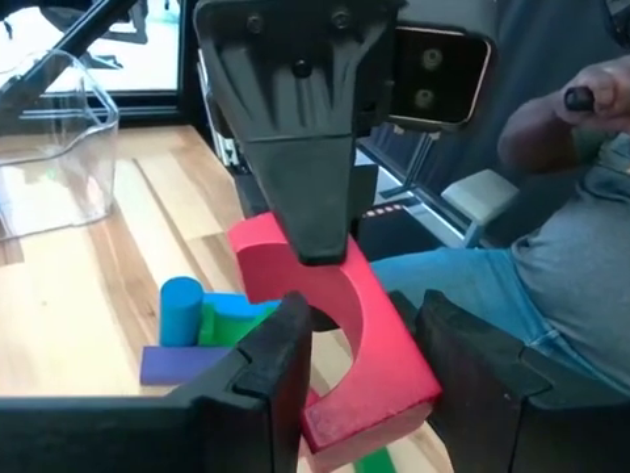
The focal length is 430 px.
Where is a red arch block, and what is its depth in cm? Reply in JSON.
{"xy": [373, 409], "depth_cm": 8.2}
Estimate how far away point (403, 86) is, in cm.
18.2
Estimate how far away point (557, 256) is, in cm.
68.5
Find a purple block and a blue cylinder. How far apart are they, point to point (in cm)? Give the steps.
Purple block: at (175, 365), depth ~ 30.4 cm
Blue cylinder: at (183, 293), depth ~ 29.8 cm
Gap in the image plane ~ 5.3 cm
Depth gap = 30.4 - 29.8 = 0.6 cm
Total distance = sqrt(gap in the image plane**2 + depth gap**2) = sqrt(5.3**2 + 0.6**2) = 5.3 cm
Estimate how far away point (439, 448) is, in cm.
32.2
